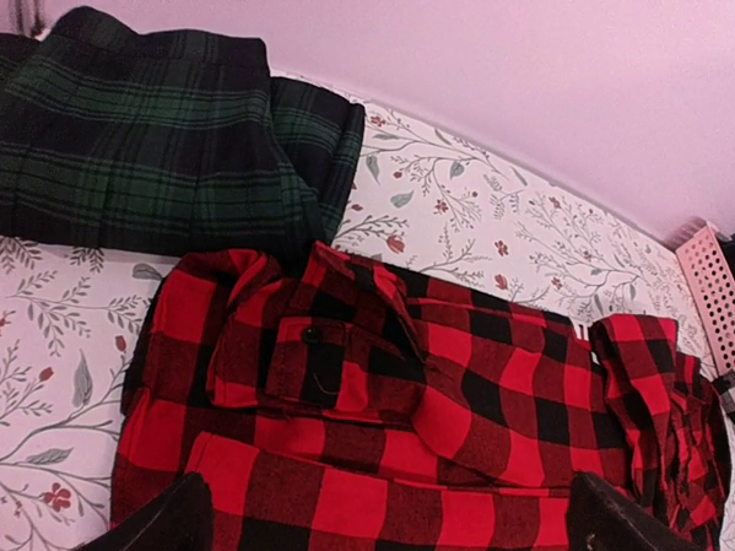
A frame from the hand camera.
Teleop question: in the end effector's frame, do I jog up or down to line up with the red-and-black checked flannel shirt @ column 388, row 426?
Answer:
Down.
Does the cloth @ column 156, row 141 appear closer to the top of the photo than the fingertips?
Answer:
Yep.
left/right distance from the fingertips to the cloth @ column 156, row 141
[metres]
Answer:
Left 0.143 m.
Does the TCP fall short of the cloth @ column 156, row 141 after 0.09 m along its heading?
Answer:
Yep.
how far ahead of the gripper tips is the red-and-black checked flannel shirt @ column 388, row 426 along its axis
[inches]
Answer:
~5.0 in.
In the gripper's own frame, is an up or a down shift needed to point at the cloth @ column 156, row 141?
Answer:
Up.
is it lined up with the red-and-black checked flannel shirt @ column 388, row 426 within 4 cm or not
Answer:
Nope.
